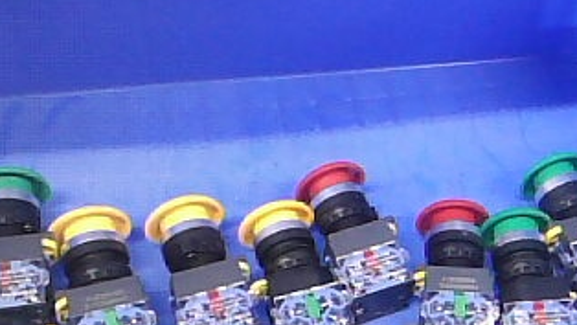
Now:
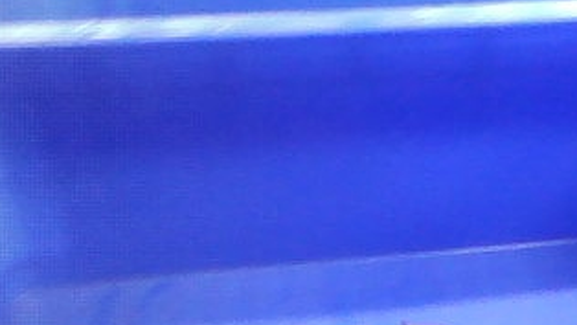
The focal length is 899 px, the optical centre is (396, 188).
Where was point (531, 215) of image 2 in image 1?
[457, 35]
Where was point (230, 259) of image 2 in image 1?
[140, 74]
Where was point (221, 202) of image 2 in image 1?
[127, 16]
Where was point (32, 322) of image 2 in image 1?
out of view
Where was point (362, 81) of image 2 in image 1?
out of view
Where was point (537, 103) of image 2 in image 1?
out of view
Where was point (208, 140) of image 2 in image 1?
out of view
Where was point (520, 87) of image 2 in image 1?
out of view
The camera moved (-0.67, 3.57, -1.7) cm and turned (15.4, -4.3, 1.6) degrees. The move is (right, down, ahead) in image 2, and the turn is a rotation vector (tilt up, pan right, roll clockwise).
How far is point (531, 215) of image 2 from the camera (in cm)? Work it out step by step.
Same point in image 1: (457, 35)
Lens distortion: small
Without the rotation = (457, 35) rotated by (-15.4, 4.3, -1.6) degrees = (524, 276)
Disparity in y = 276 - 215 = 61 px
Pixels from centre = 276 - 188 = 88 px
Depth = (focal length × move down - pixels from centre × move ahead) / disparity = (899 × 3.57 - 88 × (-1.7)) / 61 = (3209.43 - (-149.6)) / 61 = 3359.03 / 61 = 55.1 cm
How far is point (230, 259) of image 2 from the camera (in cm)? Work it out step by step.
Same point in image 1: (140, 74)
Lens distortion: small
Without the rotation = (140, 74) rotated by (-15.4, 4.3, -1.6) degrees = (212, 323)
Disparity in y = 323 - 259 = 64 px
Pixels from centre = 323 - 188 = 135 px
Depth = (focal length × move down - pixels from centre × move ahead) / disparity = (899 × 3.57 - 135 × (-1.7)) / 64 = (3209.43 - (-229.5)) / 64 = 3438.93 / 64 = 53.7 cm
